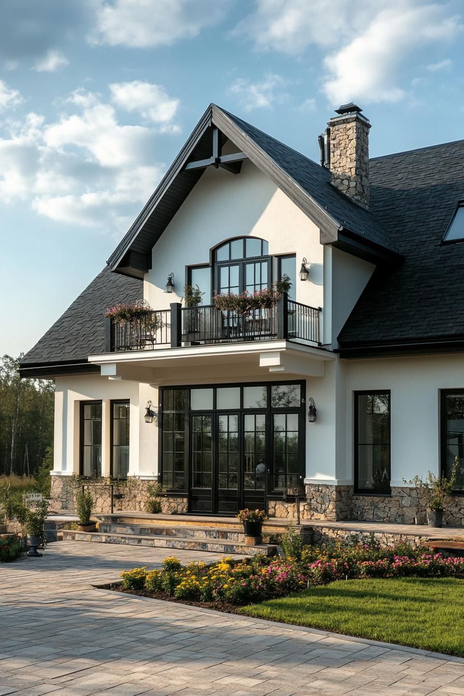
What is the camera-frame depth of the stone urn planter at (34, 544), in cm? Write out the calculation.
Edges: (34, 535), (34, 557)
Real size across the view ≈ 35.6 cm
Apparent size = 557 - 535 = 22 px
Focal length ≈ 780 px
Depth = focal length × real size / apparent size = 780 × 35.6 / 22 = 1262.2 cm
